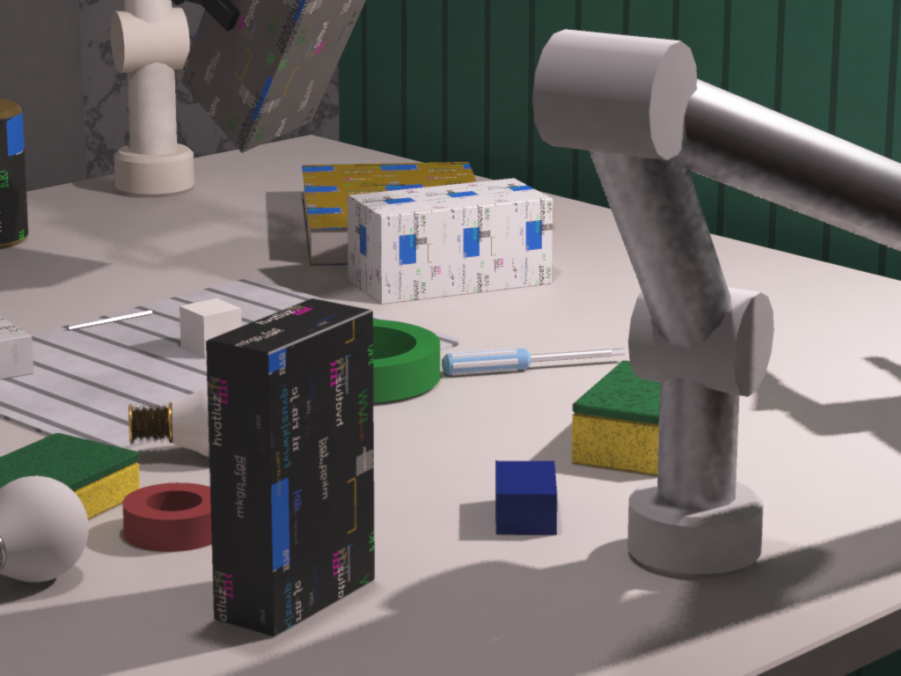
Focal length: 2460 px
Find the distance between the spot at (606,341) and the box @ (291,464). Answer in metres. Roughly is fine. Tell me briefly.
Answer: Looks like 0.5 meters.
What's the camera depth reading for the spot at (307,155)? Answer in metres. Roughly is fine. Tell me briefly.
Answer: Approximately 2.3 meters.
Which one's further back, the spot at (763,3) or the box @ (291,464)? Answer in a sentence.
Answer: The spot at (763,3) is further away.
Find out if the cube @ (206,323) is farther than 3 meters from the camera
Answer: no
